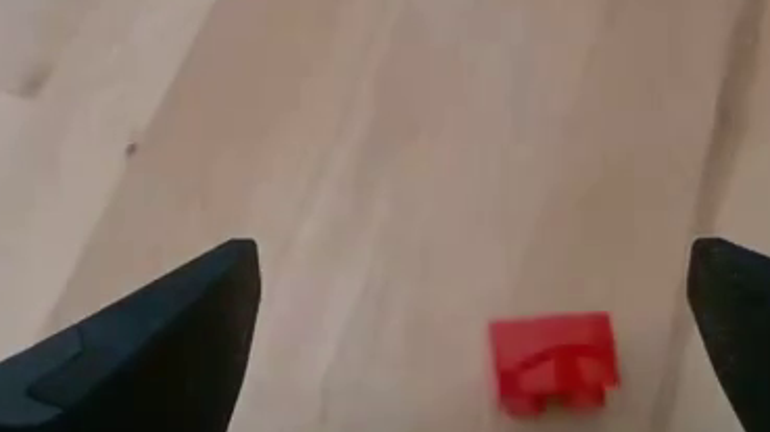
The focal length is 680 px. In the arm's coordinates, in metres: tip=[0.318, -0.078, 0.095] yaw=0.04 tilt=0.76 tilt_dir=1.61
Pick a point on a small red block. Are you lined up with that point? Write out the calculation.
Small red block: at (554, 357)
Spot straight below the gripper: (442, 360)
Error right in the image ≈ 0.031 m
Error up in the image ≈ 0.000 m
Image right, in the arm's axes = (cos(yaw), sin(yaw)) = (cos(0.04), sin(0.04)) = (0.999, 0.040)
Image up, in the arm's axes = (-sin(yaw), cos(yaw)) = (-0.040, 0.999)
Move = error right · image right + error up · image up = 0.031 · (0.999, 0.040) + 0.000 · (-0.040, 0.999) = (0.031, 0.001) m
Target = tip + move = (0.318, -0.078) + (0.031, 0.001) = (0.349, -0.077) m
Length of the move = √(0.031² + 0.001²) = 0.031 m
Lined up (within 0.02 m)? 0.031 ≥ 0.02, so no
